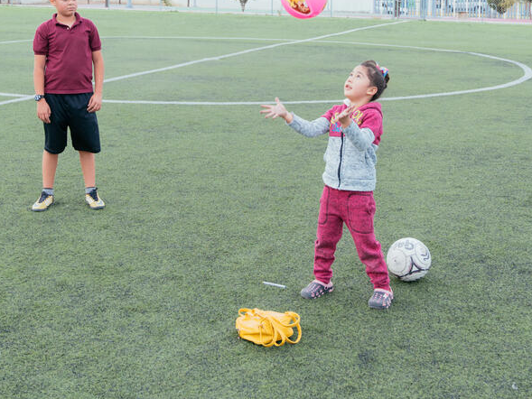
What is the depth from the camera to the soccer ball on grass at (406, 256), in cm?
476.2
